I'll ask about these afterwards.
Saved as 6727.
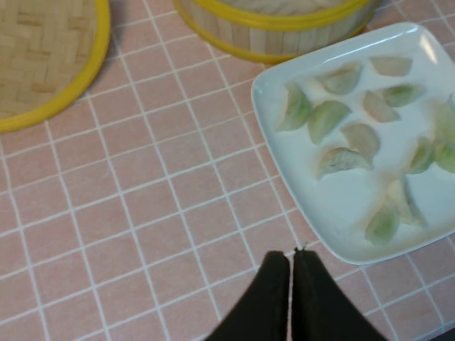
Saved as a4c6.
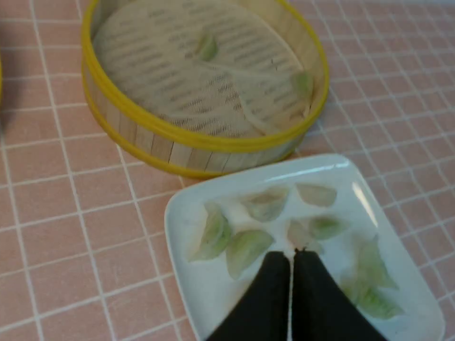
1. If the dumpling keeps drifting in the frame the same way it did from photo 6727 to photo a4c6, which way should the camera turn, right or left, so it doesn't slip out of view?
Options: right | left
left
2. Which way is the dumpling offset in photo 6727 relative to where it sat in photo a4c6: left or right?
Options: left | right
right
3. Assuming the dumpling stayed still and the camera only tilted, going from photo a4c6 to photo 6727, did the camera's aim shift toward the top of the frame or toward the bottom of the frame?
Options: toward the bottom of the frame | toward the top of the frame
toward the bottom of the frame
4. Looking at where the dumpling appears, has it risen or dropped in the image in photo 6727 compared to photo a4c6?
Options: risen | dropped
risen
